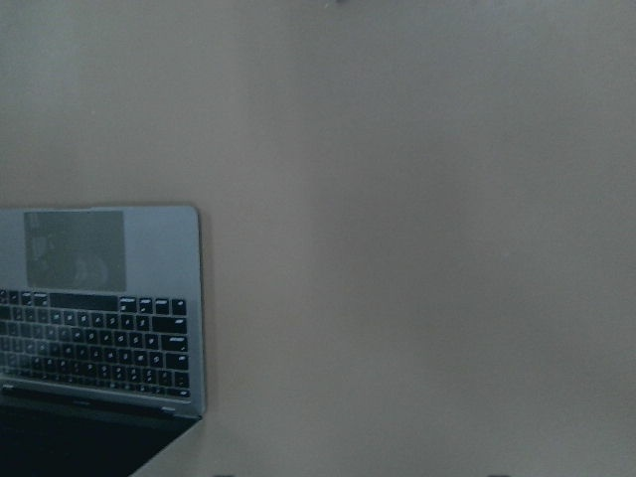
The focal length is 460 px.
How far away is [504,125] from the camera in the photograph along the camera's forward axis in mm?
354

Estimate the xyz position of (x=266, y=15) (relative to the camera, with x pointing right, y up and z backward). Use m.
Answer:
(-0.046, 0.198, -0.409)

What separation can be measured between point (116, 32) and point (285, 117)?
202mm

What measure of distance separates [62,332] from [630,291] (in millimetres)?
518

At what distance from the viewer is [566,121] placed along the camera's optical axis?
34.0 centimetres

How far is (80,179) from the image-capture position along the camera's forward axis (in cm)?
47.3

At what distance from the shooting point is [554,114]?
342mm

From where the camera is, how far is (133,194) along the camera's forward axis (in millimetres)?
455

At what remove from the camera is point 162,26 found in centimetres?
43.9

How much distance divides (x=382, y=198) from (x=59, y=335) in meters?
0.362

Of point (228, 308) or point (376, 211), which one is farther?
point (228, 308)

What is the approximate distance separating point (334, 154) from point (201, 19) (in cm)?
18.3

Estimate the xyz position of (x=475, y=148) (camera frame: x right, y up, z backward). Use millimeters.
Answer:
(124, 70, -361)

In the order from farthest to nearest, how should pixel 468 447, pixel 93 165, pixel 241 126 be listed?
1. pixel 93 165
2. pixel 241 126
3. pixel 468 447

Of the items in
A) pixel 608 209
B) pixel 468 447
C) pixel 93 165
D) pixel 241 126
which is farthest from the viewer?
pixel 93 165

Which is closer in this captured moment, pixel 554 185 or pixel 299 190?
pixel 554 185

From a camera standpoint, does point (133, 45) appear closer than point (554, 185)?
No

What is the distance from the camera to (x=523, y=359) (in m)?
0.361

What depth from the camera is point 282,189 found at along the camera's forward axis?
41.2 cm

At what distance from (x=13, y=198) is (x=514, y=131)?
507mm

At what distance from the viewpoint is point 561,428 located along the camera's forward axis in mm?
356

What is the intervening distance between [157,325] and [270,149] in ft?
0.661

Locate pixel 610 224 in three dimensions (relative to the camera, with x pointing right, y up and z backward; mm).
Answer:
(214, 9, -335)
